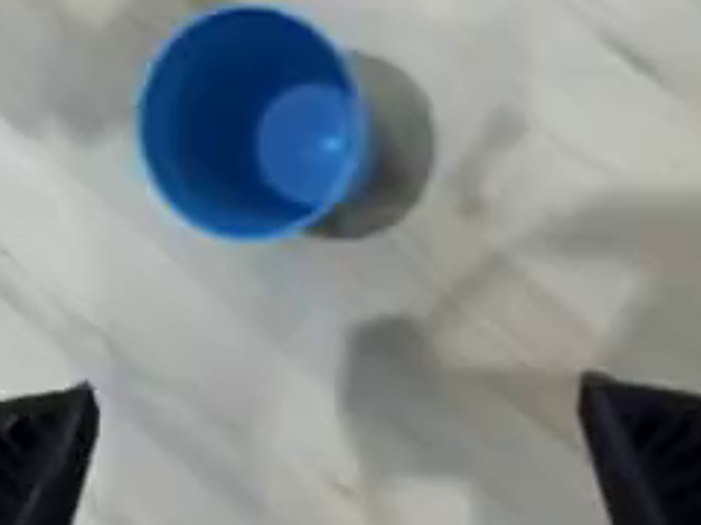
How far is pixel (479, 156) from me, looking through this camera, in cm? Approx. 44.0 centimetres
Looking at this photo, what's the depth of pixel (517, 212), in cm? Approx. 43.7 centimetres
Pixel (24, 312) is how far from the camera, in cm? Approx. 48.0 centimetres
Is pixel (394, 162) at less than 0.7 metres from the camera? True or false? True
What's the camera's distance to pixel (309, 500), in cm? Approx. 45.6 centimetres
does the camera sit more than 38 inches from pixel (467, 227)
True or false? False
